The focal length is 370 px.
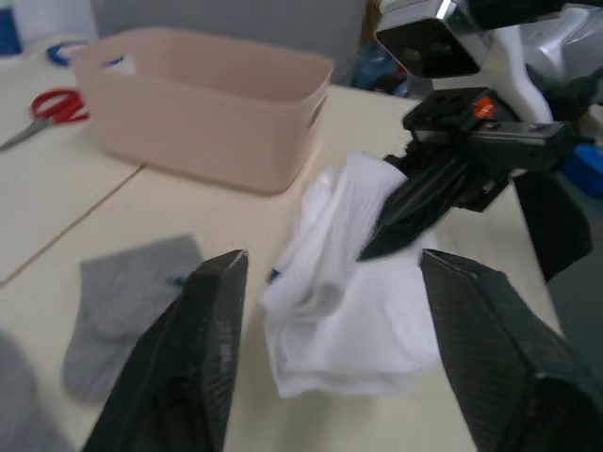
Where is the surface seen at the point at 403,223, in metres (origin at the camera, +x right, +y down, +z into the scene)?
(0.041, 0.000, 0.150)

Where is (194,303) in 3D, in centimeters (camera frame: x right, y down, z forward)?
(-1.9, 1.4, 6.7)

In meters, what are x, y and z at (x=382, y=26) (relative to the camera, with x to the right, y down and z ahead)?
(0.035, -0.083, 0.156)

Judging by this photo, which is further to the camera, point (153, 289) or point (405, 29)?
point (153, 289)

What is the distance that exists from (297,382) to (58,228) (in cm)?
26.6

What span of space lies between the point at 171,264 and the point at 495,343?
0.26m

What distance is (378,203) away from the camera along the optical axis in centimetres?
15.3

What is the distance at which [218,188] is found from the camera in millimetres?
374

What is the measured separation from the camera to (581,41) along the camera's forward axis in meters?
0.19

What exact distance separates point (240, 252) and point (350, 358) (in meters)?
0.09

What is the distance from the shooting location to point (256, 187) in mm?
348

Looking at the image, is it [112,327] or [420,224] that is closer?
[420,224]

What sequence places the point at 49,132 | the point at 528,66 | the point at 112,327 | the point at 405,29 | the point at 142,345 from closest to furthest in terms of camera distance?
1. the point at 142,345
2. the point at 405,29
3. the point at 528,66
4. the point at 112,327
5. the point at 49,132

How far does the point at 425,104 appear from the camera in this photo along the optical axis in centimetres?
18.2

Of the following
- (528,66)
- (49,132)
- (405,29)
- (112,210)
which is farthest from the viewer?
(49,132)

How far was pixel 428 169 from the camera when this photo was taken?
0.17m

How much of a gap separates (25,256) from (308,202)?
0.26 m

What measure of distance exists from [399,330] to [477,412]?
0.09 meters

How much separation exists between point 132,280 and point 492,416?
0.25 meters

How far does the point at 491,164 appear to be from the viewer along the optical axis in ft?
0.54

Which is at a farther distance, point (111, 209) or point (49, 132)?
point (49, 132)

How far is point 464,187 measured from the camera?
16.6 cm

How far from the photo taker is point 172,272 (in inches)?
10.79
